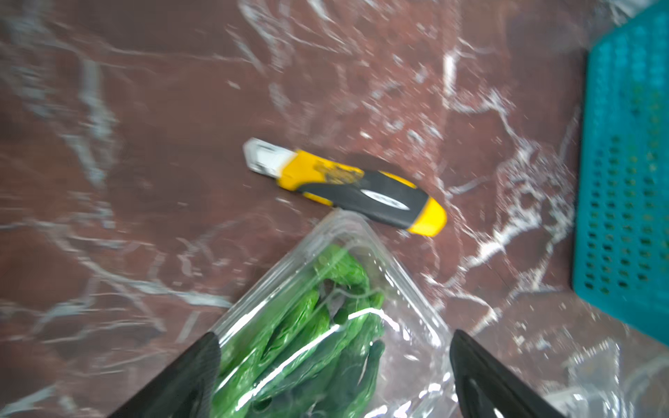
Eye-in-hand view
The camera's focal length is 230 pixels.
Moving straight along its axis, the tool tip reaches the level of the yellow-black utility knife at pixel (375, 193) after 0.095 m.
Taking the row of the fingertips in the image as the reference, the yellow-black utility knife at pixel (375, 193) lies above it.
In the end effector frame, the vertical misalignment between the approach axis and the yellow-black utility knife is 0.019 m up.
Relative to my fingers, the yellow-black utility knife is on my right.
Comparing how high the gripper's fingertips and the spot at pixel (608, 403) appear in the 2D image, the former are higher.
